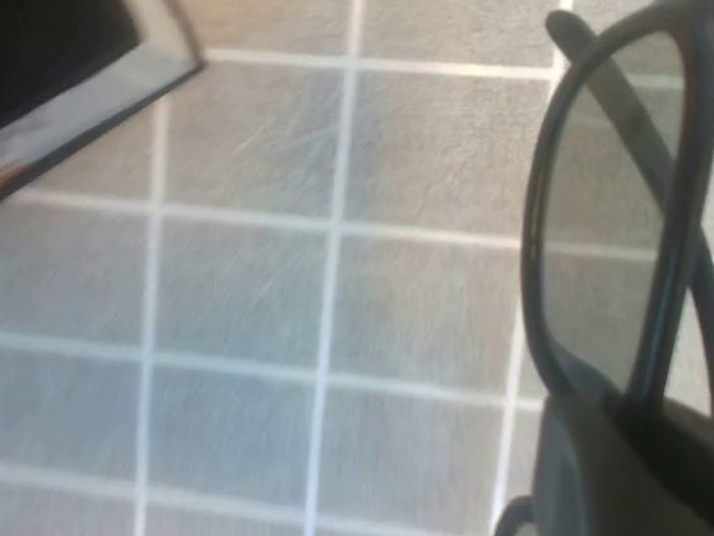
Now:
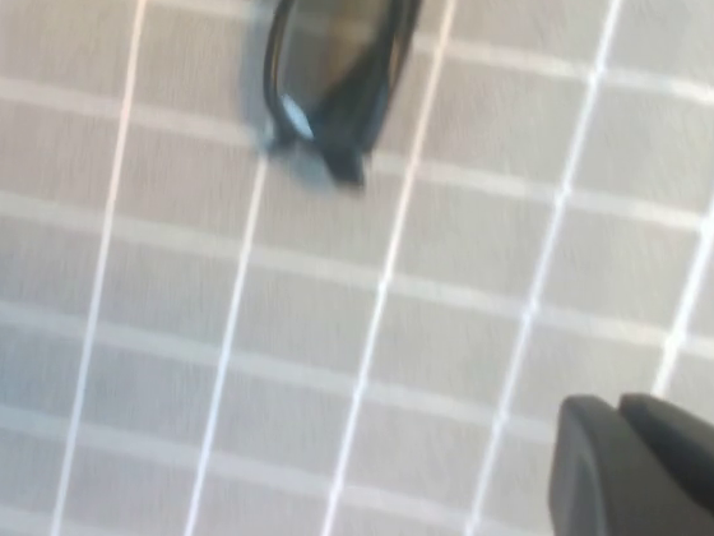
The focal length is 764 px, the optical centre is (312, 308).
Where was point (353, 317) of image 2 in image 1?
out of view
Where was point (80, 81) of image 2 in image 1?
[257, 487]
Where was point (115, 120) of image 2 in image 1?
[303, 529]
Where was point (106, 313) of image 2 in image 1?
out of view
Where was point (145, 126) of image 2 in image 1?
[342, 535]
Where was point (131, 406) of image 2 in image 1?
out of view
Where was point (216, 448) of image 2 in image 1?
out of view
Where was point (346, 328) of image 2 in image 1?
out of view
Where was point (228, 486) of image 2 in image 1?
out of view
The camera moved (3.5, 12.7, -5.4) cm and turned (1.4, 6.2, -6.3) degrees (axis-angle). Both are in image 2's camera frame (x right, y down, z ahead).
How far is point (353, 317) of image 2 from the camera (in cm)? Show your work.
Same point in image 1: out of view, so can't triangulate
Estimated depth: about 26.3 cm
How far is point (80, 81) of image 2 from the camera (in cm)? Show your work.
Same point in image 1: (257, 487)
Lens distortion: small
Corrected for the turn = (257, 487) rotated by (-1.4, -6.2, 6.3) degrees = (152, 498)
Disparity in y = 498 - 81 = 417 px
Pixels from centre = 498 - 308 = 190 px
Depth = (focal length * move down - pixels from centre * move ahead) / disparity = (764 * 12.7 - 190 * (-5.4)) / 417 = (9702.8 - (-1026)) / 417 = 10728.8 / 417 = 25.7 cm
